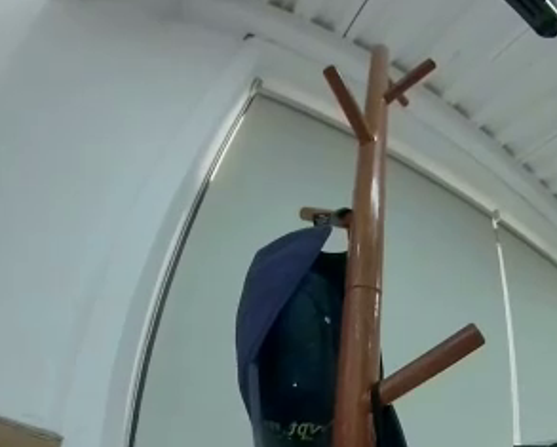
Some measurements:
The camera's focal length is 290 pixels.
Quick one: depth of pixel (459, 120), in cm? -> Looks like 171cm.
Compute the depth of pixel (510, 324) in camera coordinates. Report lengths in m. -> I'd estimate 1.35m.
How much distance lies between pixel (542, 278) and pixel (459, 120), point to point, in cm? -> It comes to 148cm.
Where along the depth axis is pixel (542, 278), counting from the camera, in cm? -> Around 170cm.
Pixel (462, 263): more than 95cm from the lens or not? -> Yep.
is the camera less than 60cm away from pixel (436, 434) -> Nope.
